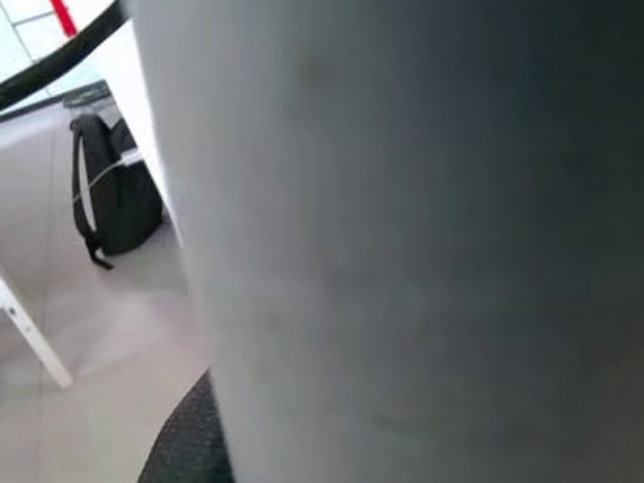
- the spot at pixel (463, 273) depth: 2 in
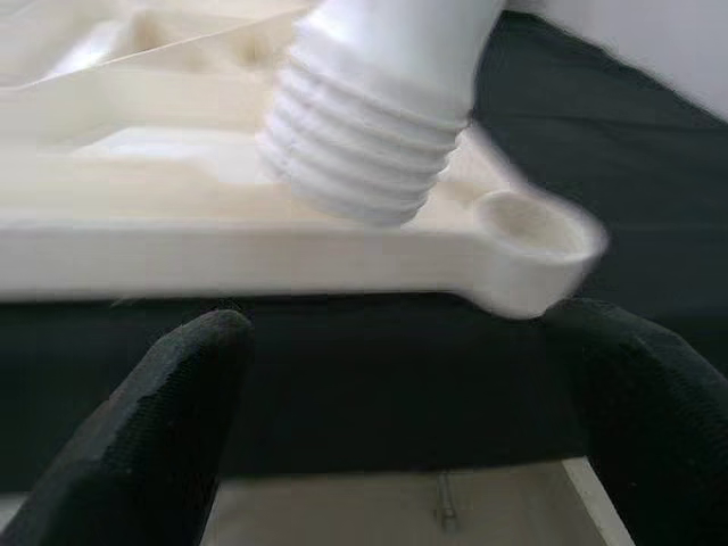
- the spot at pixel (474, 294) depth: 7 in
